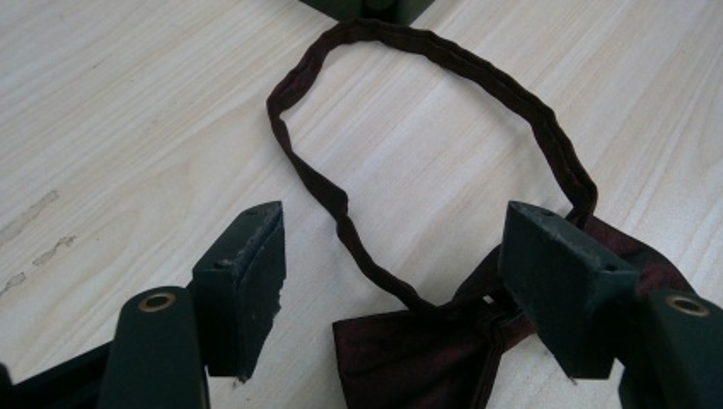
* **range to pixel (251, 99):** 7 in
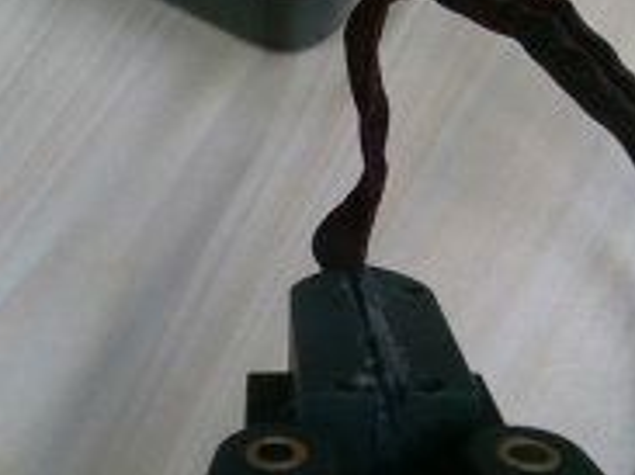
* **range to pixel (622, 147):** 8 in
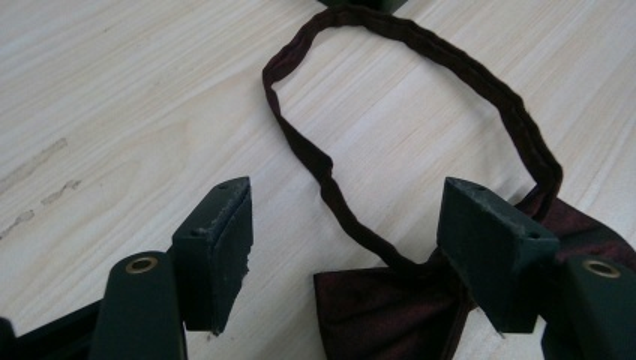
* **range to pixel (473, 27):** 8 in
